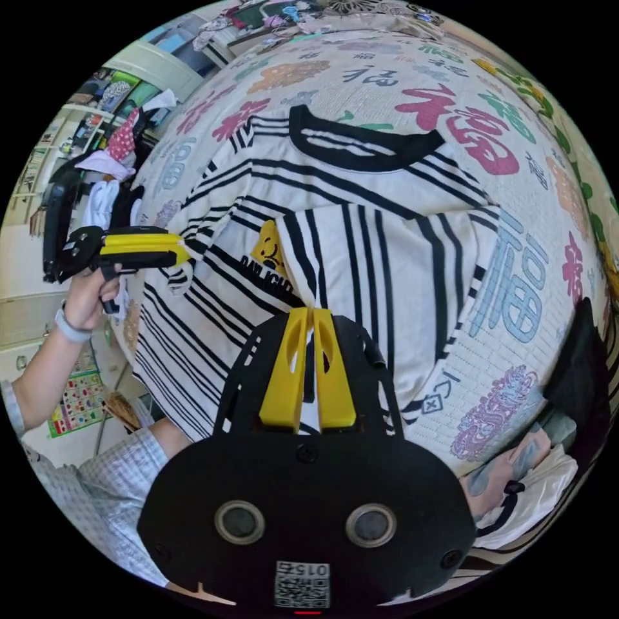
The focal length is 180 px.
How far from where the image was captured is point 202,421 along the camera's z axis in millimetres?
260

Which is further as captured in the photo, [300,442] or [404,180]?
[404,180]

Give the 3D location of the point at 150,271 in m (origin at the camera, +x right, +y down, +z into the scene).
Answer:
(-0.319, -0.084, 0.269)

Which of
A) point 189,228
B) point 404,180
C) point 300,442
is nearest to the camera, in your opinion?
point 300,442

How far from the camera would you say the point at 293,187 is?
169 mm

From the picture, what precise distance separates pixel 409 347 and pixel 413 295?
0.049m

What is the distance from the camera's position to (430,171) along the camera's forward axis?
0.124 m

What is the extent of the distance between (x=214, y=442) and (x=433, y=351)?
18.0 centimetres

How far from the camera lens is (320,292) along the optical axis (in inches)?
6.65

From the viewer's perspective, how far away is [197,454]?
0.132 ft

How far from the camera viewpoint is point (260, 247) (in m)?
0.185

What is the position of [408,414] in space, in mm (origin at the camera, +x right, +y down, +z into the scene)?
(95, 98, 150)

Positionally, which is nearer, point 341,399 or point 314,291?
point 341,399

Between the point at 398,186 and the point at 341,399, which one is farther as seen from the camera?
the point at 398,186

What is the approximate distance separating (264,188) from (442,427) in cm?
34.5

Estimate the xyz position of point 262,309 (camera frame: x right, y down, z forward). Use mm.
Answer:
(-54, -5, 193)

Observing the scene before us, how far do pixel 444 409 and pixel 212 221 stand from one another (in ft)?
1.178

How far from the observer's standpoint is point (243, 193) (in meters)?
0.191

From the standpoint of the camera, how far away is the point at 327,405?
6.3cm

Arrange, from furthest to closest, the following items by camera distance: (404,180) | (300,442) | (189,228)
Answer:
(189,228)
(404,180)
(300,442)

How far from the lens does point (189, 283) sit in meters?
0.229

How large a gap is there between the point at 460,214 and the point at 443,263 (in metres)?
0.057

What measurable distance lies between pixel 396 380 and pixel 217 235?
26.5cm
